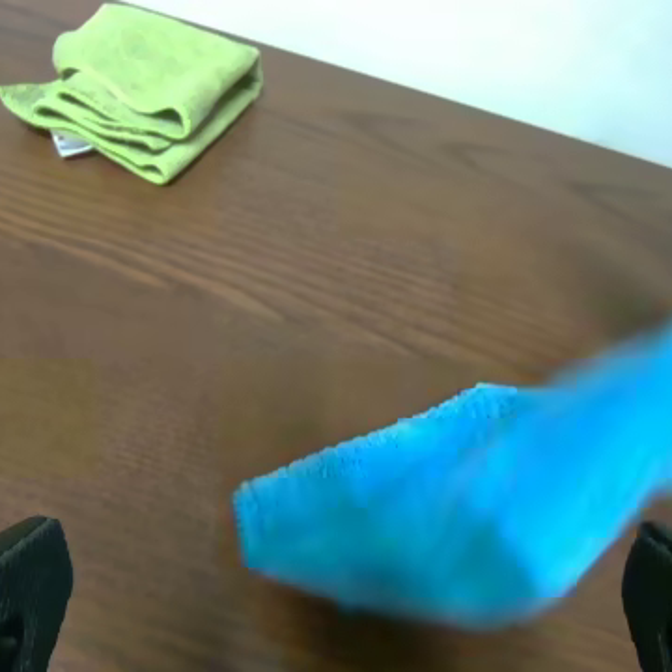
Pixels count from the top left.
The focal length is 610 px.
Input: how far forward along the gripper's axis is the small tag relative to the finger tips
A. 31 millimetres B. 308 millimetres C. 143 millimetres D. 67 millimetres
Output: B. 308 millimetres
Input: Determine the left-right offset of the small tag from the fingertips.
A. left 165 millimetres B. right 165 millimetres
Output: A. left 165 millimetres
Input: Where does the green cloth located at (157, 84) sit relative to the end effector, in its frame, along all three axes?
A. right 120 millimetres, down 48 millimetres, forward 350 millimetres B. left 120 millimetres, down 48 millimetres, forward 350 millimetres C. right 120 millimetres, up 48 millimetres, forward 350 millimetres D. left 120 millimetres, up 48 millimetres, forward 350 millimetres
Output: D. left 120 millimetres, up 48 millimetres, forward 350 millimetres
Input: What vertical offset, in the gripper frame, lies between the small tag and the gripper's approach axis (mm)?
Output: up 16 millimetres
